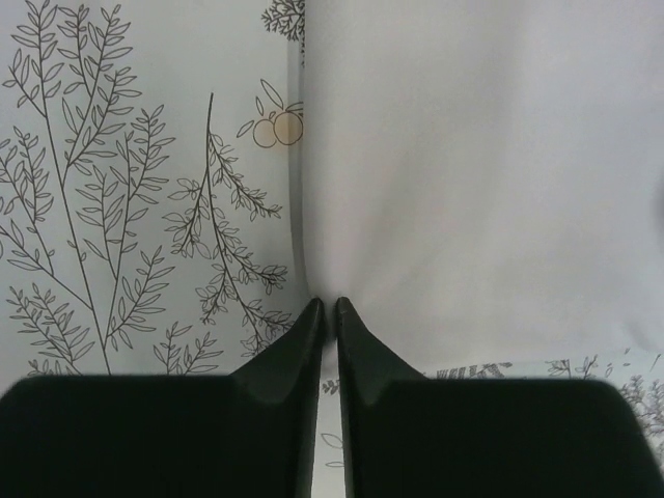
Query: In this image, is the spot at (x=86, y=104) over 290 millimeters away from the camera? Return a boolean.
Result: False
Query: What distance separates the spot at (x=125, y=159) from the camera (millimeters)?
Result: 125 millimeters
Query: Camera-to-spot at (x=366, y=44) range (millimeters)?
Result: 127 millimeters
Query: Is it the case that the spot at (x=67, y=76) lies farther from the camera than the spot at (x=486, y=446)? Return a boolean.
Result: True
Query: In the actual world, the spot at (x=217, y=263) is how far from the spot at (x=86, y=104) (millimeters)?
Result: 61 millimeters
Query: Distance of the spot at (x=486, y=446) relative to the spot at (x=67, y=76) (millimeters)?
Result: 138 millimeters
